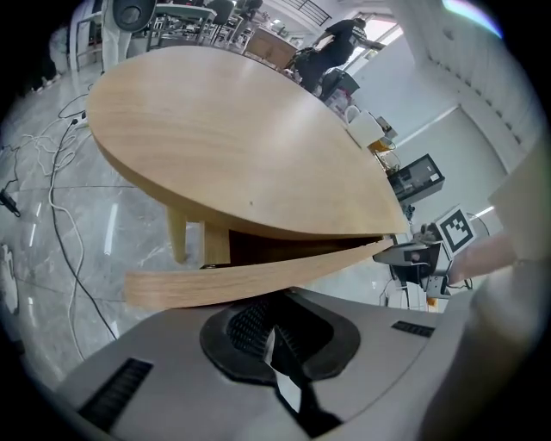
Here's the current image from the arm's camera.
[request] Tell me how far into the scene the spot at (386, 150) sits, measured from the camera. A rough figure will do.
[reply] 1471mm or so.
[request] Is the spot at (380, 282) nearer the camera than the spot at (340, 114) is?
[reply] Yes
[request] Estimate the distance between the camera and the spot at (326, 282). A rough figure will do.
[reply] About 693mm.
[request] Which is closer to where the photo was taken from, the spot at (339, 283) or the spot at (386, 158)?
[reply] The closer one is the spot at (339, 283).
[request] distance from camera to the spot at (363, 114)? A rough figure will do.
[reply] Roughly 283mm.
